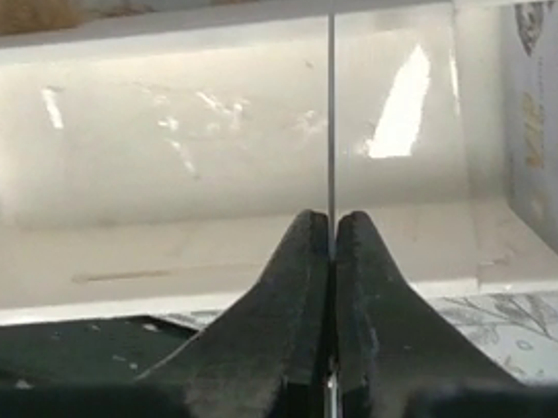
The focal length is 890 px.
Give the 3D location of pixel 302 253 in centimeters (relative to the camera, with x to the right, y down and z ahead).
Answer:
(0.3, 0.6, 12.1)

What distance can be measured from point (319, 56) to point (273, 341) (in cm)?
23.9

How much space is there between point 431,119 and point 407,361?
24.7 centimetres

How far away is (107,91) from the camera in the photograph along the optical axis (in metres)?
0.34

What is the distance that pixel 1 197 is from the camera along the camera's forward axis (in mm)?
374

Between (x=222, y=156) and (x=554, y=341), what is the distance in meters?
0.15

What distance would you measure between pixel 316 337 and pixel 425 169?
0.24 metres

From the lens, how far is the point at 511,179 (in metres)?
0.32

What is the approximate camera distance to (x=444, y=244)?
0.31 meters

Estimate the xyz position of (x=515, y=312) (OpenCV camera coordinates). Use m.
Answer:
(0.095, 0.041, 0.355)

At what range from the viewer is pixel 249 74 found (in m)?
0.33

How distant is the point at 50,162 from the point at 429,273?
6.42 inches

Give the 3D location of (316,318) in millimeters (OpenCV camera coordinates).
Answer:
(4, 12, 98)

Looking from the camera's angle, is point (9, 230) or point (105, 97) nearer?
point (105, 97)

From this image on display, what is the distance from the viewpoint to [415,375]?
0.08 meters

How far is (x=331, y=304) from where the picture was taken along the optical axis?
0.342 feet

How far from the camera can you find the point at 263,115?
0.33m

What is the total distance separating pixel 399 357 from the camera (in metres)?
0.09

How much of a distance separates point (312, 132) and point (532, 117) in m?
0.08
